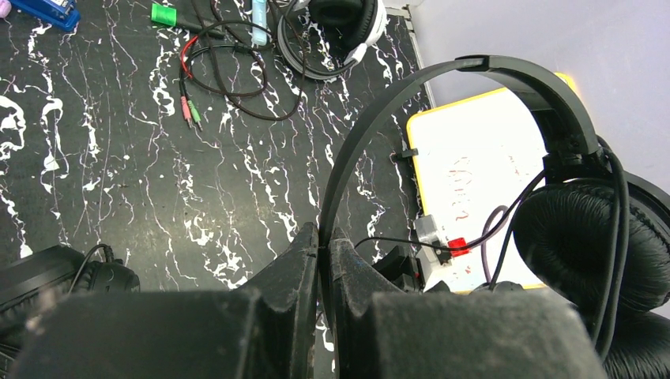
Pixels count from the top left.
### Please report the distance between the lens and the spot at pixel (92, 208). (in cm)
Approx. 41.8 cm.

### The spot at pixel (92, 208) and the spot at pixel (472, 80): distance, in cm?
Approx. 70.5 cm.

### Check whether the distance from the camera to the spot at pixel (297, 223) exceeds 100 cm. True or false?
False.

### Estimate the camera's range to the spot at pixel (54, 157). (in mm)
Approx. 410 mm.

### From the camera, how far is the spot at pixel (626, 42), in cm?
Approx. 50.0 cm.

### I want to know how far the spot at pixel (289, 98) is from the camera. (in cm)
Approx. 58.6 cm.

